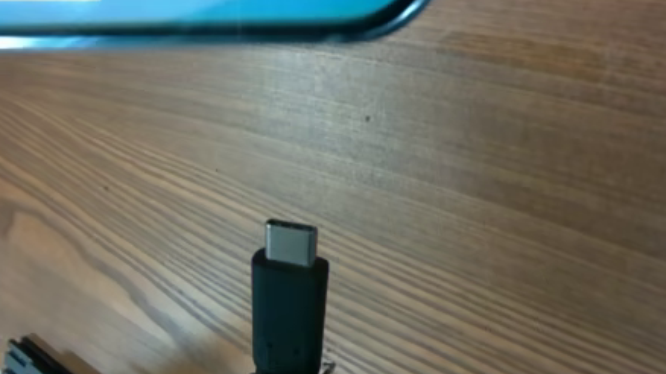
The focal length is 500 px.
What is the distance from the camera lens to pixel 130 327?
40.8 cm

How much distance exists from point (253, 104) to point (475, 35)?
0.517 feet

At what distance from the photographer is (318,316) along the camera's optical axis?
86 mm

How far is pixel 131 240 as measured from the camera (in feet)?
1.351

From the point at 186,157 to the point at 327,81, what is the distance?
133 mm

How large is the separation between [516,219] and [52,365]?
429 mm

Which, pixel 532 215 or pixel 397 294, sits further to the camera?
pixel 397 294

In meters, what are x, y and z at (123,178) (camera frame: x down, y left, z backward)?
(-0.008, 0.184, -0.420)

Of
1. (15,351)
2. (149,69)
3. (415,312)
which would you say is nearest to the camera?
(415,312)

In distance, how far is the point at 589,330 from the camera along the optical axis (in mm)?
265

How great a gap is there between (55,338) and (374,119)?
0.377 m

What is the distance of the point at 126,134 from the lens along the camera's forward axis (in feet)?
1.380

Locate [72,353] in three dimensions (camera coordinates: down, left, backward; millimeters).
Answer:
(159, 249, -440)

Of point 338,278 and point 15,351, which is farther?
point 15,351

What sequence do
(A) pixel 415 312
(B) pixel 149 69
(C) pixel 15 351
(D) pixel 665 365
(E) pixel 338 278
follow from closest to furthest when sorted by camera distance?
1. (D) pixel 665 365
2. (A) pixel 415 312
3. (E) pixel 338 278
4. (B) pixel 149 69
5. (C) pixel 15 351

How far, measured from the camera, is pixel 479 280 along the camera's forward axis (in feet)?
0.949

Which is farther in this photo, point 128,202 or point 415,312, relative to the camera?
point 128,202

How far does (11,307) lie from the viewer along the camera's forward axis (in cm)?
48.6

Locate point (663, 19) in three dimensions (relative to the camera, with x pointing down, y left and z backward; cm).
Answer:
(-8.2, -16.2, -26.3)

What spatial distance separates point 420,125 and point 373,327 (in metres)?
0.130

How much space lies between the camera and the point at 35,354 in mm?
446

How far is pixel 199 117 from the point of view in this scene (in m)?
0.386

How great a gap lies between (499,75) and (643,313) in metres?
0.145
